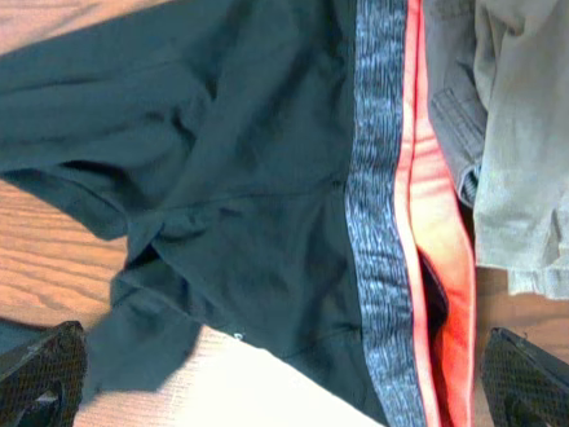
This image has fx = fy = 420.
How far apart, point to point, are the spot at (255,149) and the spot at (311,340) in inches? Reply in plain English.
Roughly 6.1 inches.
Find the depth of the spot at (311,340). (in inches) Reply in plain English.
About 12.5 inches.
How far into the scene is the spot at (255,149), counting from the camera in inches? Reply in plain English.
13.3 inches or so.
How far away from the viewer does the spot at (123,236) sit in inches? Reply in plain English.
I'd estimate 14.7 inches.
Camera distance of the spot at (93,331) in inches? Reply in plain English.
I'd estimate 14.9 inches.
